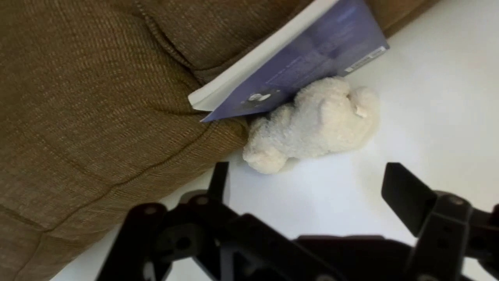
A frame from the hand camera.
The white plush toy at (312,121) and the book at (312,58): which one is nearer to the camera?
book
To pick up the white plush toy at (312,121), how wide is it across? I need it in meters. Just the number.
0.082
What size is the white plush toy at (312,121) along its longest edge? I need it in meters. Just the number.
0.169
